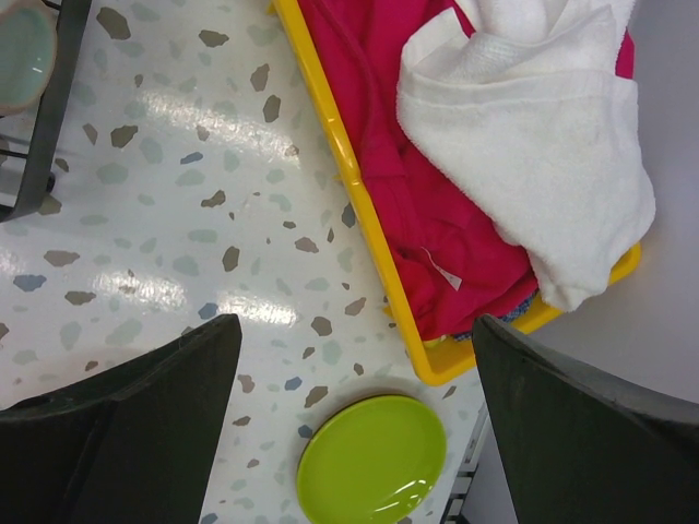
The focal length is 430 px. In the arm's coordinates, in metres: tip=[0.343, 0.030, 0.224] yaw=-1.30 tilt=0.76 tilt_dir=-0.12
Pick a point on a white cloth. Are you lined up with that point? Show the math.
White cloth: pixel (528, 119)
Going straight down, the gripper lands at: (265, 245)
Error right in the image ≈ 0.159 m
Error up in the image ≈ 0.089 m
Image right, in the arm's axes = (cos(yaw), sin(yaw)) = (cos(-1.30), sin(-1.30)) = (0.267, -0.964)
Image up, in the arm's axes = (-sin(yaw), cos(yaw)) = (0.964, 0.267)
Move = error right × image right + error up × image up = 0.159 × (0.267, -0.964) + 0.089 × (0.964, 0.267) = (0.128, -0.130) m
Goal = tip + move = (0.343, 0.030) + (0.128, -0.130) = (0.471, -0.100) m
Length of the move = √(0.128² + (-0.130)²) = 0.182 m
Lined up (within 0.02 m)? 0.182 ≥ 0.02, so no
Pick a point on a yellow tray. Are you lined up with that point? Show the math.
Yellow tray: pixel (442, 360)
Going straight down, the gripper lands at: (265, 245)
Error right in the image ≈ 0.140 m
Error up in the image ≈ -0.101 m
Image right, in the arm's axes = (cos(yaw), sin(yaw)) = (cos(-1.30), sin(-1.30)) = (0.267, -0.964)
Image up, in the arm's axes = (-sin(yaw), cos(yaw)) = (0.964, 0.267)
Move = error right × image right + error up × image up = 0.140 × (0.267, -0.964) + (-0.101) × (0.964, 0.267) = (-0.060, -0.162) m
Goal = tip + move = (0.343, 0.030) + (-0.060, -0.162) = (0.283, -0.132) m
Length of the move = √((-0.060)² + (-0.162)²) = 0.173 m
Lined up (within 0.02 m)? 0.173 ≥ 0.02, so no
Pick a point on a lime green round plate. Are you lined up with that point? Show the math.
Lime green round plate: pixel (372, 463)
Going straight down, the gripper lands at: (265, 245)
Error right in the image ≈ 0.093 m
Error up in the image ≈ -0.218 m
Image right, in the arm's axes = (cos(yaw), sin(yaw)) = (cos(-1.30), sin(-1.30)) = (0.267, -0.964)
Image up, in the arm's axes = (-sin(yaw), cos(yaw)) = (0.964, 0.267)
Move = error right × image right + error up × image up = 0.093 × (0.267, -0.964) + (-0.218) × (0.964, 0.267) = (-0.185, -0.148) m
Goal = tip + move = (0.343, 0.030) + (-0.185, -0.148) = (0.158, -0.118) m
Length of the move = √((-0.185)² + (-0.148)²) = 0.237 m
Lined up (within 0.02 m)? 0.237 ≥ 0.02, so no
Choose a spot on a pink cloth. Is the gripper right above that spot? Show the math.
Pink cloth: pixel (428, 218)
Going straight down, the gripper lands at: (265, 245)
Error right in the image ≈ 0.111 m
Error up in the image ≈ 0.022 m
Image right, in the arm's axes = (cos(yaw), sin(yaw)) = (cos(-1.30), sin(-1.30)) = (0.267, -0.964)
Image up, in the arm's axes = (-sin(yaw), cos(yaw)) = (0.964, 0.267)
Move = error right × image right + error up × image up = 0.111 × (0.267, -0.964) + 0.022 × (0.964, 0.267) = (0.051, -0.101) m
Goal = tip + move = (0.343, 0.030) + (0.051, -0.101) = (0.394, -0.071) m
Length of the move = √(0.051² + (-0.101)²) = 0.113 m
Lined up (within 0.02 m)? 0.113 ≥ 0.02, so no
